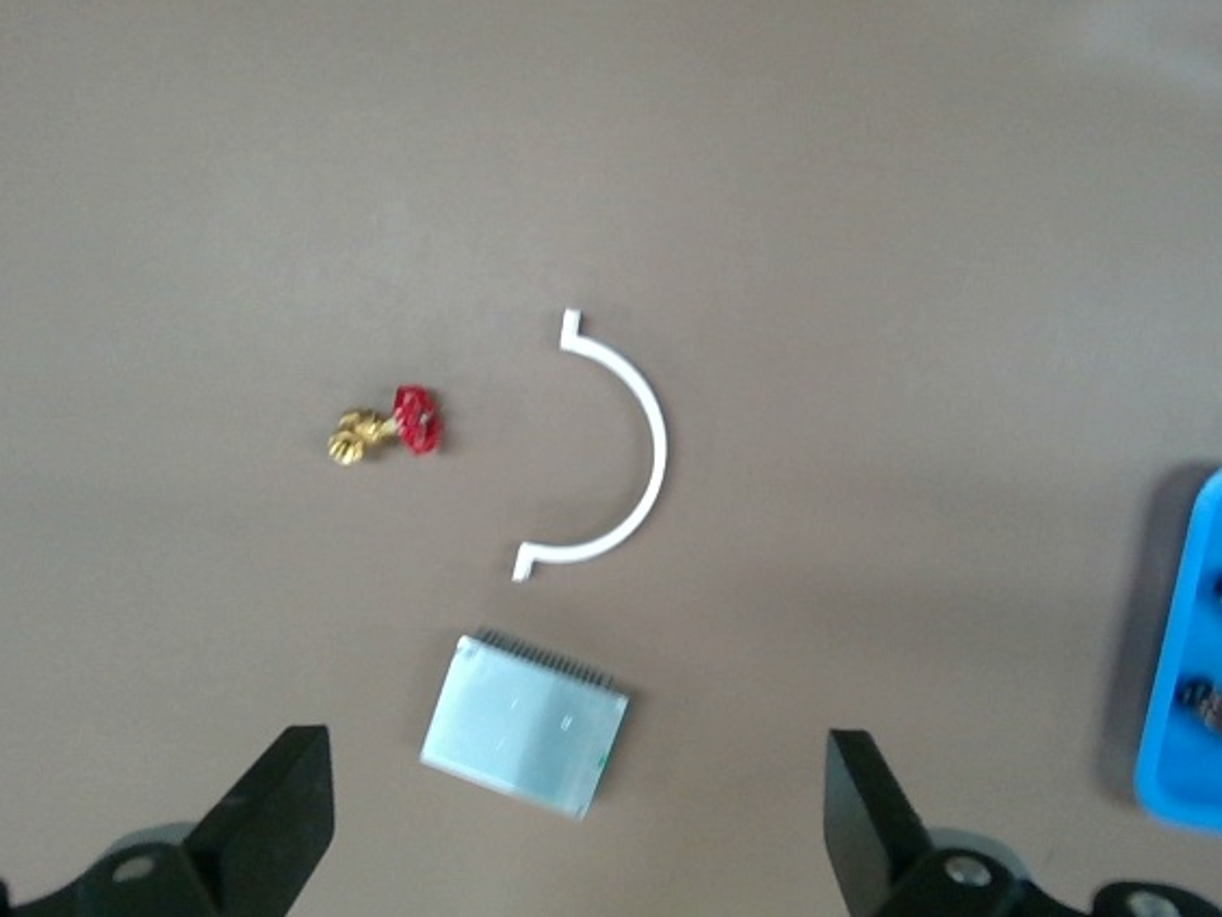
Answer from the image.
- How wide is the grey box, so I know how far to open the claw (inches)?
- roughly 5.2 inches
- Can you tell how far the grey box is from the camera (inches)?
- Its depth is about 24.1 inches.
